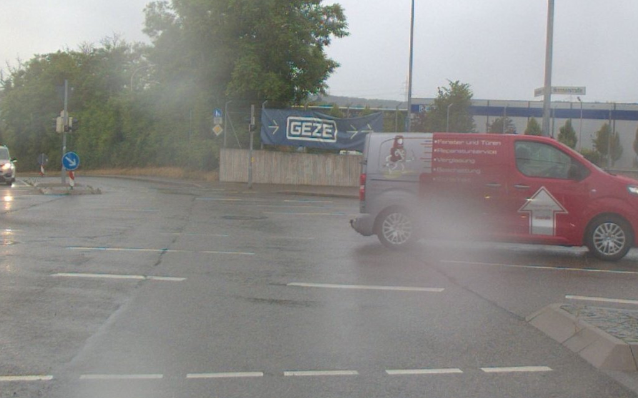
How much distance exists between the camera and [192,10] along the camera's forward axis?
52.0 m

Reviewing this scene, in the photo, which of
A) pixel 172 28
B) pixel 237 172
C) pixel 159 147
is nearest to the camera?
pixel 237 172

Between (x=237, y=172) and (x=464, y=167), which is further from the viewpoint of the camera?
(x=237, y=172)

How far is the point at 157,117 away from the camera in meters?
69.2

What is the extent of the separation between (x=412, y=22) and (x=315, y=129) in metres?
6.68

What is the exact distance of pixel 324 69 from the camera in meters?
48.4

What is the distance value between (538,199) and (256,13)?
32.7 meters

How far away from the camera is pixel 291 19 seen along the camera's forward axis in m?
48.9

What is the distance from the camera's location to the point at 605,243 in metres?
15.5

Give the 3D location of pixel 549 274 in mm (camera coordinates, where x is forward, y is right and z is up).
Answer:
(12961, 2952, -920)

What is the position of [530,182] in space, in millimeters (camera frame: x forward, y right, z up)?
(15719, 3293, 251)

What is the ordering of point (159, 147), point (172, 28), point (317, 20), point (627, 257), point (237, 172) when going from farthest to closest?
point (159, 147) → point (172, 28) → point (317, 20) → point (237, 172) → point (627, 257)

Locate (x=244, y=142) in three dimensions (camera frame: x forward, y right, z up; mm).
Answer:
(48886, -3641, 2611)

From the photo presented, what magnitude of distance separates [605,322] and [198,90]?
44.9 metres

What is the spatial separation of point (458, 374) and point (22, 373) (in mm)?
2989

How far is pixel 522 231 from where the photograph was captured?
15.8m

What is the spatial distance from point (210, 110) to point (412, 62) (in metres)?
16.9

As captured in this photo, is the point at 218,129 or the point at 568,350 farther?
the point at 218,129

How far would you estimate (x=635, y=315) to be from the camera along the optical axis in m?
8.88

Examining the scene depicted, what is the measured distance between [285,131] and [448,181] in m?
28.7

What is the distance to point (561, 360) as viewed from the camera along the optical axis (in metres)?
7.48

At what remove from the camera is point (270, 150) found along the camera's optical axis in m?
44.8

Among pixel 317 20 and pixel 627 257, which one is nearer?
pixel 627 257
